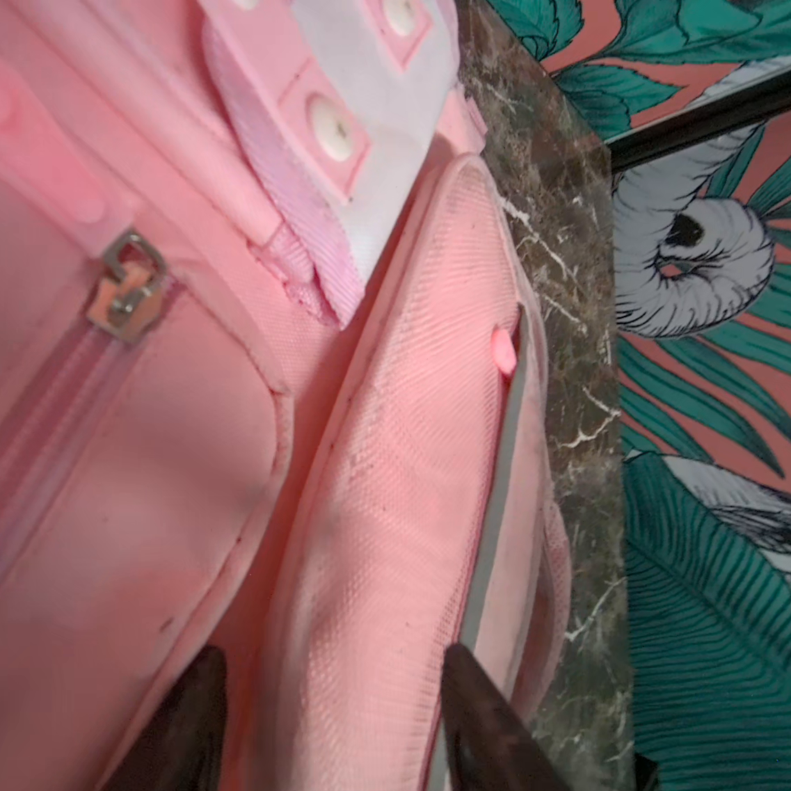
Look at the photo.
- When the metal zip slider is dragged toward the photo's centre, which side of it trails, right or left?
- Left.
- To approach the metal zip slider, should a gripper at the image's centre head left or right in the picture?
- Left.
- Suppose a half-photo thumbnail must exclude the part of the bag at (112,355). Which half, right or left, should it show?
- Right.
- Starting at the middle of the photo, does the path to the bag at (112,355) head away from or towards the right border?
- Away from.
